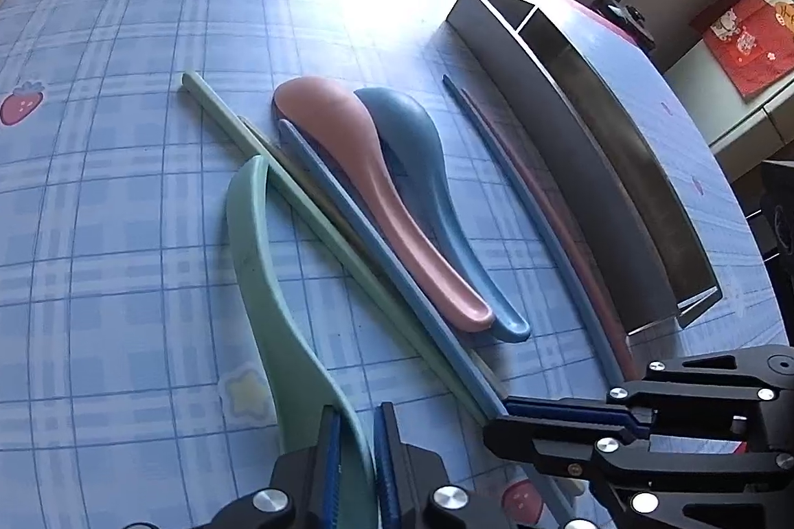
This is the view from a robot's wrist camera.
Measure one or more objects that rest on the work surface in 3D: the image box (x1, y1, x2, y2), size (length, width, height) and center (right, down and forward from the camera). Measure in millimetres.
1. pink spoon: [274, 76, 495, 333], [136, 26, 18], [-8, -30, 173] mm
2. blue spoon: [355, 87, 531, 343], [134, 24, 18], [19, -26, 184] mm

